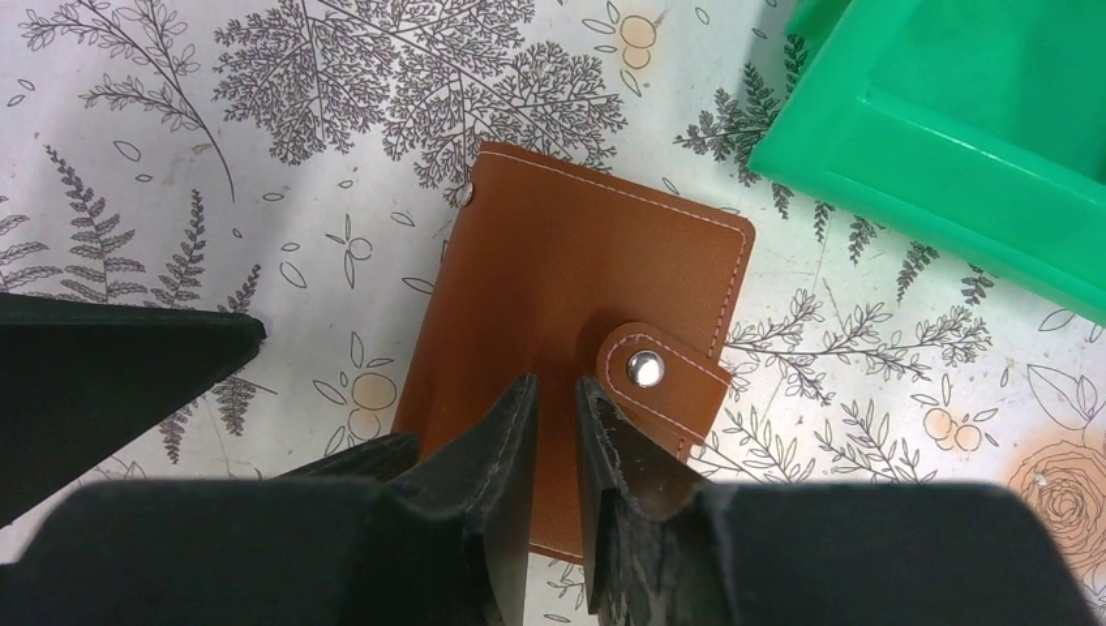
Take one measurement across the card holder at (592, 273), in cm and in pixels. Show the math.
True span ≈ 8.3 cm
Edge pixels: (425, 316), (717, 409)
Span in the image = √((717 - 425)² + (409 - 316)²) = 306 px
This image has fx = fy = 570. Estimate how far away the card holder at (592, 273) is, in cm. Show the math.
Distance from the camera = focal length · true span / span in the image = 570 · 8.3 / 306 = 15.5 cm
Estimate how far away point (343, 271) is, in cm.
16.4
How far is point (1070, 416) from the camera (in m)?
0.172
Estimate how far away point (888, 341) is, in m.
0.170
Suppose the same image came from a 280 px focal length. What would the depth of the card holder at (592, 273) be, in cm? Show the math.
Distance from the camera = focal length · true span / span in the image = 280 · 8.3 / 306 = 7.6 cm
